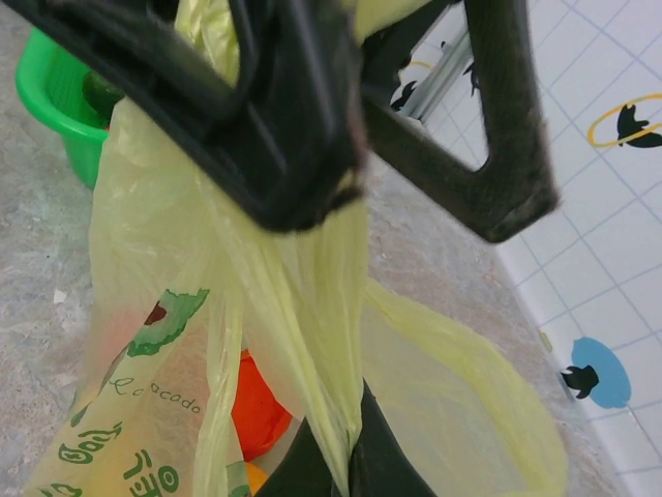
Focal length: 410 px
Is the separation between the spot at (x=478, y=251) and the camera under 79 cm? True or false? True.
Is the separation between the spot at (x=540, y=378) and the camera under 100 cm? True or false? True.
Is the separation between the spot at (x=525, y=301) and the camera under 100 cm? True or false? True.
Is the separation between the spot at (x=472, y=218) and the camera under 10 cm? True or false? True.
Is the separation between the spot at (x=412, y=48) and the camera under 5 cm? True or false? False.
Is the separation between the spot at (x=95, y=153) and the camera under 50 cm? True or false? True.
